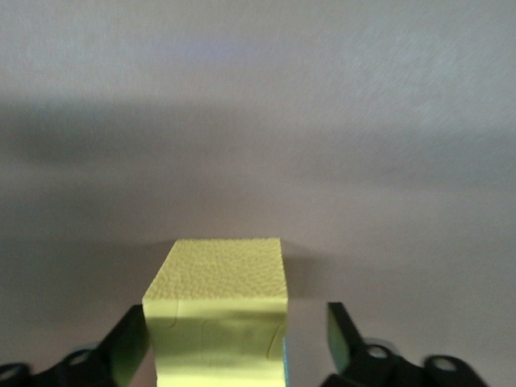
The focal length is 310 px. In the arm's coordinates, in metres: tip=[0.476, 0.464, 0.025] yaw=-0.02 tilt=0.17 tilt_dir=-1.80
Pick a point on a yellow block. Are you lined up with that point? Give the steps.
Yellow block: at (222, 310)
Where the gripper would land: (239, 308)
Offset right in the picture ~ -0.002 m
Offset up in the picture ~ 0.025 m
Picture right, in the arm's axes = (cos(yaw), sin(yaw)) = (cos(-0.02), sin(-0.02)) = (1.000, -0.020)
Picture up, in the arm's axes = (-sin(yaw), cos(yaw)) = (0.020, 1.000)
Move = offset right * picture right + offset up * picture up = -0.002 * (1.000, -0.020) + 0.025 * (0.020, 1.000) = (-0.002, 0.025) m
New position = tip + move = (0.476, 0.464) + (-0.002, 0.025) = (0.474, 0.489) m
Distance to move = sqrt((-0.002)**2 + 0.025**2) = 0.025 m
Lined up (within 0.02 m)? 0.025 >= 0.02, so no
